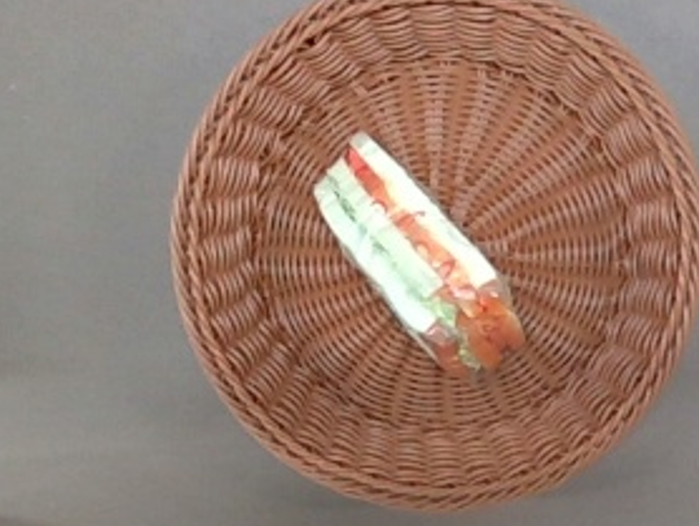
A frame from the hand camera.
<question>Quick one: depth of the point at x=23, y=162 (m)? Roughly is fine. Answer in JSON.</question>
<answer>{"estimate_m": 0.62}</answer>
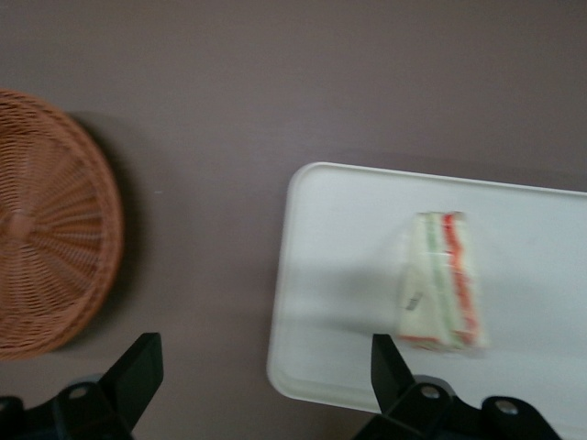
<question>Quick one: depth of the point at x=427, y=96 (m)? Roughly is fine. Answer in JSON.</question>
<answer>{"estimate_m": 0.37}</answer>
